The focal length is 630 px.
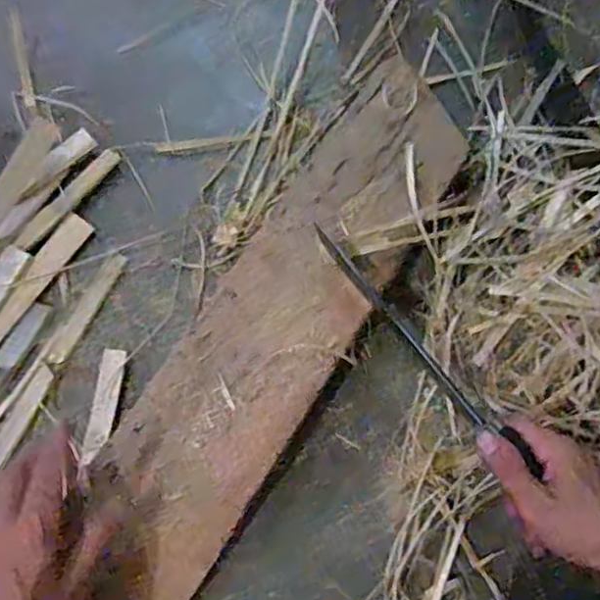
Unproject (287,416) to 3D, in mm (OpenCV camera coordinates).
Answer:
(-9, 92, 498)

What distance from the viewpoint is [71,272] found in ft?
1.90

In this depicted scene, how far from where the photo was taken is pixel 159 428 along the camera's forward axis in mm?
496

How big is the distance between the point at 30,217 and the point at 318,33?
0.34 metres

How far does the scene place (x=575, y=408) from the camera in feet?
1.75

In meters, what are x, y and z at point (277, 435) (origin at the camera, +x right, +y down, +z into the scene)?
(-0.017, 0.107, 0.496)

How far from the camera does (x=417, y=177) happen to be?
0.54 m

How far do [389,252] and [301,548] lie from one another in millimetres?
253

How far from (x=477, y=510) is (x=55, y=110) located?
53.4 cm

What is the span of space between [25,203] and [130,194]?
9.0 cm

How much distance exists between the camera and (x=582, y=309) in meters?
0.52

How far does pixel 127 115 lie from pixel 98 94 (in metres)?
0.04

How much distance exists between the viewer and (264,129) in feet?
2.04

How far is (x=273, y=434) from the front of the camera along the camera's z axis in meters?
0.50

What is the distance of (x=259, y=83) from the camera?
635mm

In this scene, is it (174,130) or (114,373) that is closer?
(114,373)

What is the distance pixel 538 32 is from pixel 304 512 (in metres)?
0.52

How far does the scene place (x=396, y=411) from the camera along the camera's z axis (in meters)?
0.54

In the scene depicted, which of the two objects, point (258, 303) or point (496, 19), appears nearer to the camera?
point (258, 303)

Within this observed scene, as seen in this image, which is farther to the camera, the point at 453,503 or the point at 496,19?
the point at 496,19

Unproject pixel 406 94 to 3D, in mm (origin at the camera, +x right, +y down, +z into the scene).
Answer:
(97, -187, 568)
